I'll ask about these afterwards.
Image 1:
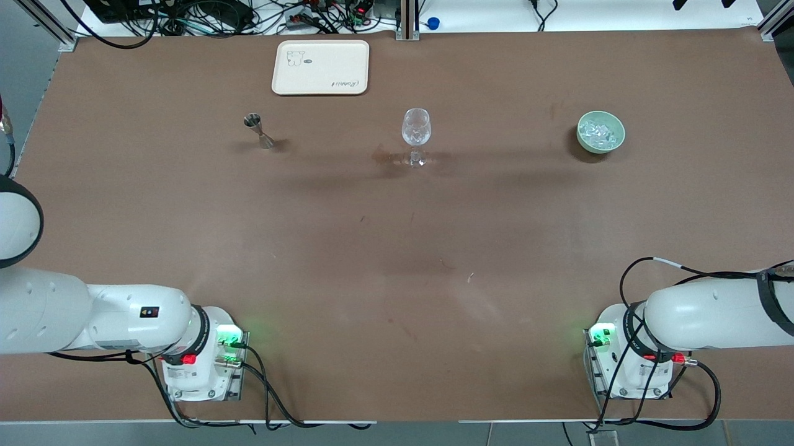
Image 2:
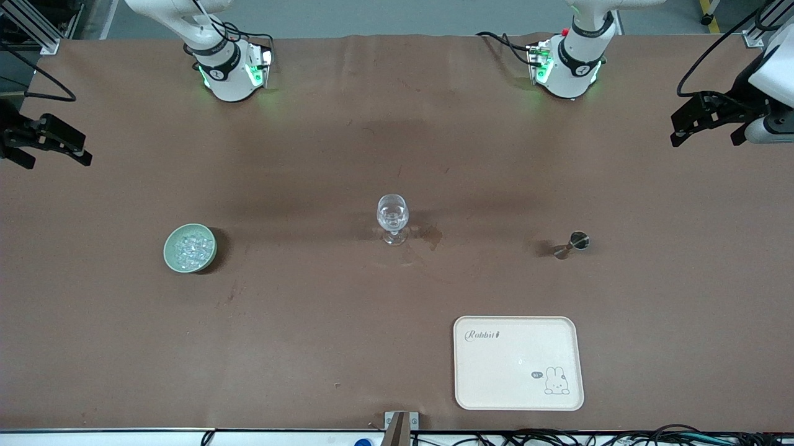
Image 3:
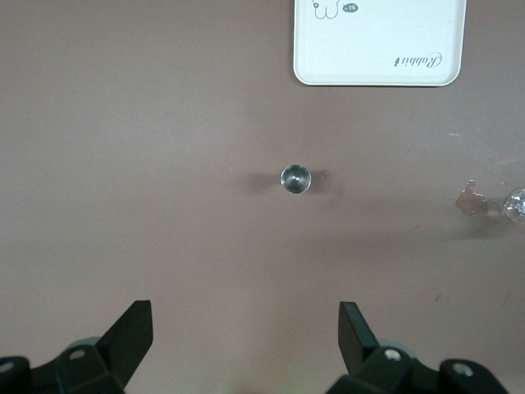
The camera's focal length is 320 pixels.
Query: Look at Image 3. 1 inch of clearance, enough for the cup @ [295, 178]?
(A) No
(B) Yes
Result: A
